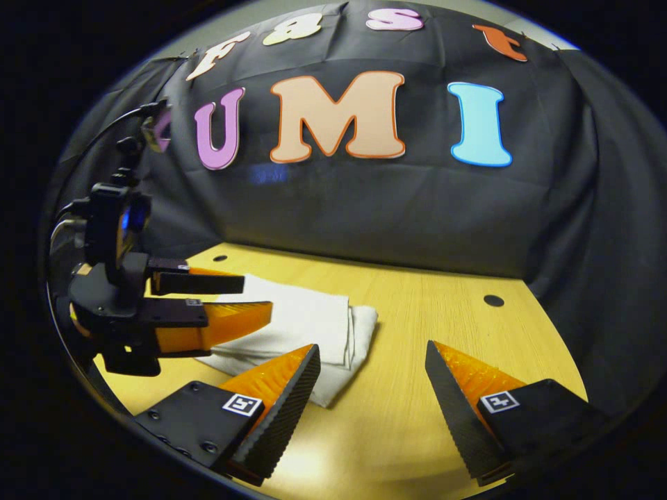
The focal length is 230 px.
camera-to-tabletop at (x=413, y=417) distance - 196 millimetres.
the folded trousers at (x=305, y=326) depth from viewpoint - 361 millimetres.
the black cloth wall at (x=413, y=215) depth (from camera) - 545 millimetres.
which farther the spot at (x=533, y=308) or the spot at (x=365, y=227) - The spot at (x=365, y=227).
